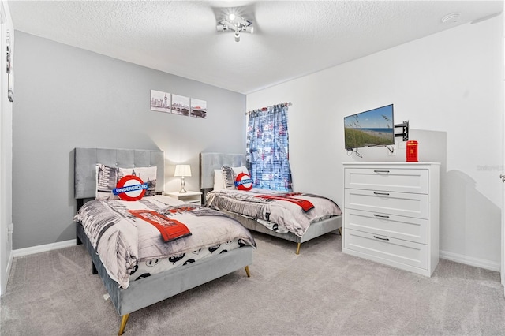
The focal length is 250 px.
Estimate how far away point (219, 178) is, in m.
4.441
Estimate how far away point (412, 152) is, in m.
2.645
